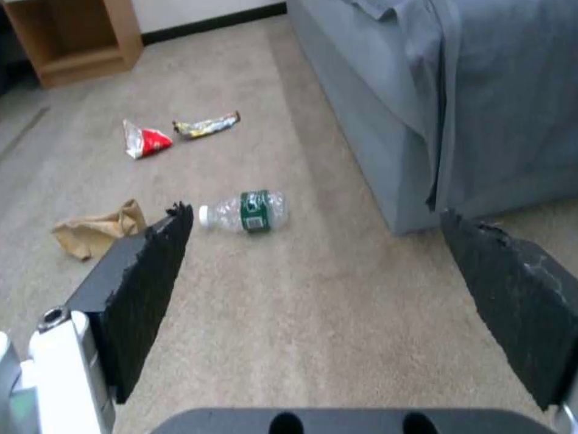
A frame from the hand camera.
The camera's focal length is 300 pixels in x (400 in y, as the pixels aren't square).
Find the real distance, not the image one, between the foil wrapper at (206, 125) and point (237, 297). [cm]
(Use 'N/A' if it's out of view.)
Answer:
53.9
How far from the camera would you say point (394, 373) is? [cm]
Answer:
40.3
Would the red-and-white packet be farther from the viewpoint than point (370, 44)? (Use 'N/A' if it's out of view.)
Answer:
Yes
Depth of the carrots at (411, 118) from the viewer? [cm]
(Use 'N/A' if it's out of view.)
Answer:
N/A
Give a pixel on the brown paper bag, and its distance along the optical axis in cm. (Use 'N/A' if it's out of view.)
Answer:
(98, 228), 60.5 cm
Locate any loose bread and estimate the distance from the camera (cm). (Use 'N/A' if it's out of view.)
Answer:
N/A
